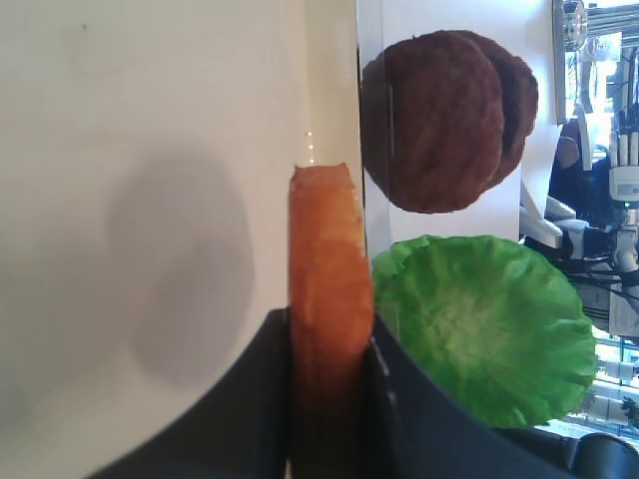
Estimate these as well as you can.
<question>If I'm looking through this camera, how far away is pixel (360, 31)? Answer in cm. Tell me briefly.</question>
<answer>The camera sees pixel (360, 31) at a depth of 23.9 cm.</answer>
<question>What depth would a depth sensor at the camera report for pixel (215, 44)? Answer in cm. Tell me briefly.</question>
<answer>The range from the camera to pixel (215, 44) is 19.6 cm.</answer>
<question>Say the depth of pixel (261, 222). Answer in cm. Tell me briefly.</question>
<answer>The estimated depth of pixel (261, 222) from the camera is 22.5 cm.</answer>
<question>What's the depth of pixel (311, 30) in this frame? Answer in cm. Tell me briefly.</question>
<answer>From the lens, pixel (311, 30) is about 24.1 cm away.</answer>
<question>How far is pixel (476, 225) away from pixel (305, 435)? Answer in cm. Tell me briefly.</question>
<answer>The distance from pixel (476, 225) to pixel (305, 435) is 43.2 cm.</answer>
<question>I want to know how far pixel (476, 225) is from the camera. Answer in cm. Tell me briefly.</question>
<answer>Pixel (476, 225) lies at roughly 49.1 cm from the camera.</answer>
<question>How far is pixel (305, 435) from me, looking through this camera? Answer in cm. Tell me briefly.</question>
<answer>The distance from the camera to pixel (305, 435) is 9.0 cm.</answer>
